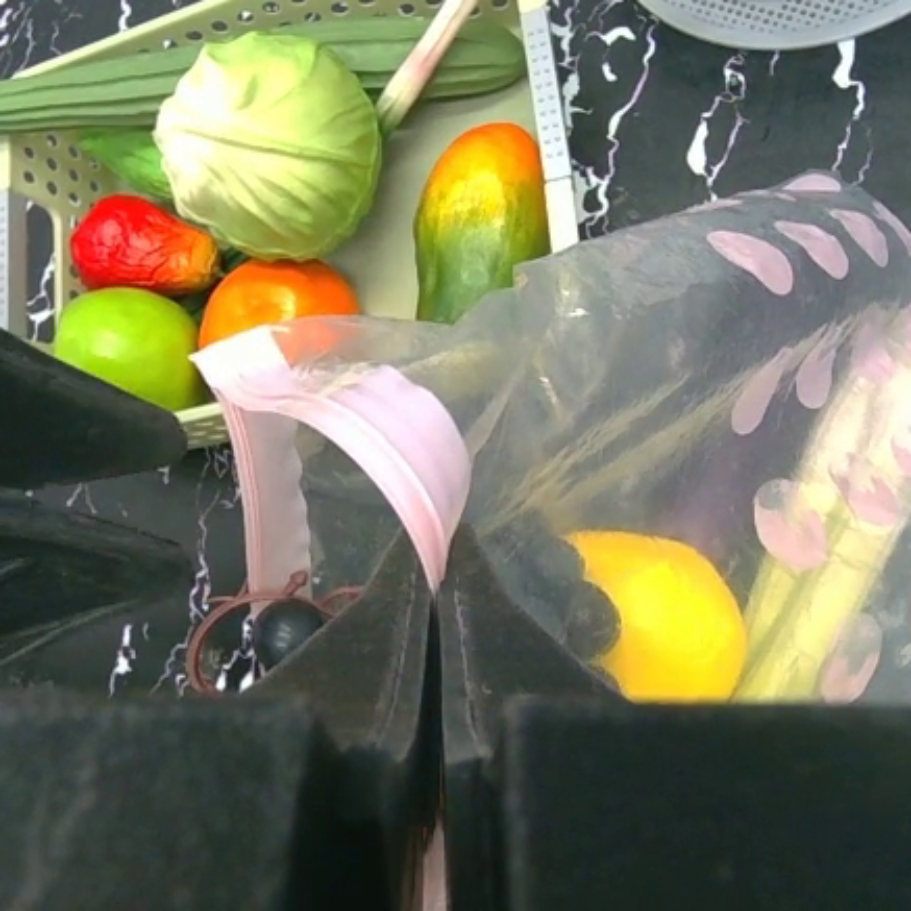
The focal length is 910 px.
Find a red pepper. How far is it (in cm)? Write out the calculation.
Location: (142, 247)
Endpoints: (71, 238), (217, 250)
Apparent size = sqrt((217 - 71)^2 + (250 - 238)^2) = 146 px
Actual size ≈ 7.5 cm
Distance from the camera = focal length * actual size / apparent size = 910 * 7.5 / 146 = 46.7 cm
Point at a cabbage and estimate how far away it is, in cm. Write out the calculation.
Location: (272, 142)
Endpoints: (178, 81), (367, 207)
Apparent size = sqrt((367 - 178)^2 + (207 - 81)^2) = 227 px
Actual size ≈ 9.5 cm
Distance from the camera = focal length * actual size / apparent size = 910 * 9.5 / 227 = 38.1 cm
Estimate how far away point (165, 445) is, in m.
0.234
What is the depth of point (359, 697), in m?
0.079
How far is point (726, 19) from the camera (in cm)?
42.7
